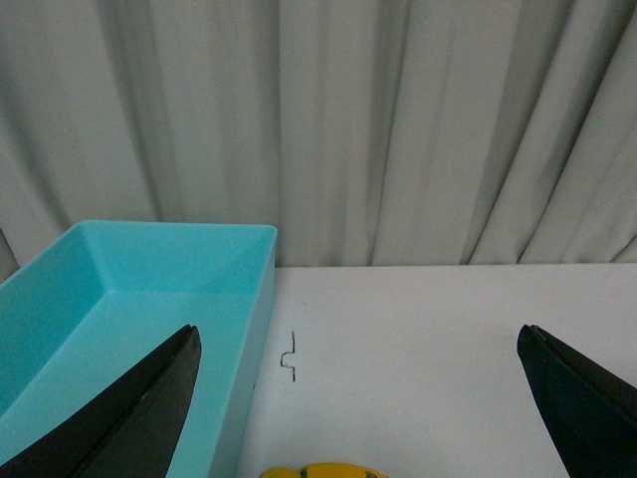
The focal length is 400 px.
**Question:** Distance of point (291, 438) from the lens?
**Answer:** 34.3 cm

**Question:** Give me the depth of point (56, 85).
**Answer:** 40.4 cm

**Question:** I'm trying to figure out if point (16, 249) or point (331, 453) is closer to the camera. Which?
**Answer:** point (331, 453)

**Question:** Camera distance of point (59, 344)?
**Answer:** 42.5 cm

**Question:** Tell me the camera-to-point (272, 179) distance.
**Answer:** 48.0 cm

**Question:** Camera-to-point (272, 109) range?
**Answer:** 43.1 cm

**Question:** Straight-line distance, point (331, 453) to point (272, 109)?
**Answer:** 34.3 cm

